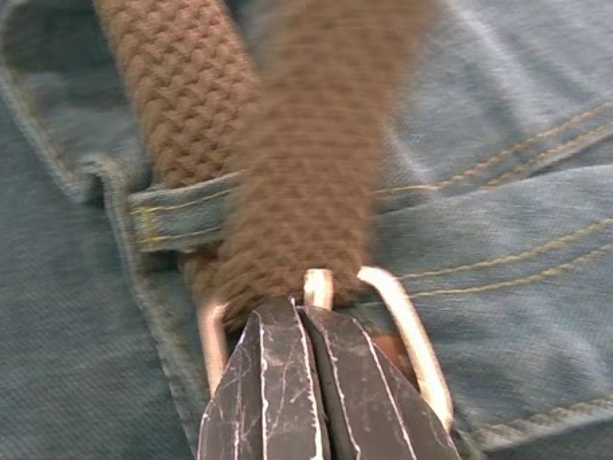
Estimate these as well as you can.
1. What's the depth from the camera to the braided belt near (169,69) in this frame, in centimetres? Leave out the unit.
11.5
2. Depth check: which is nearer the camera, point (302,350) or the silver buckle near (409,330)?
point (302,350)
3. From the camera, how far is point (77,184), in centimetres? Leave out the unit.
12.1
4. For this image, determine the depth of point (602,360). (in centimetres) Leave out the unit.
11.7
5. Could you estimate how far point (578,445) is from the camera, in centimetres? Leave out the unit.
10.7
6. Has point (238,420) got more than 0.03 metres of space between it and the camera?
yes
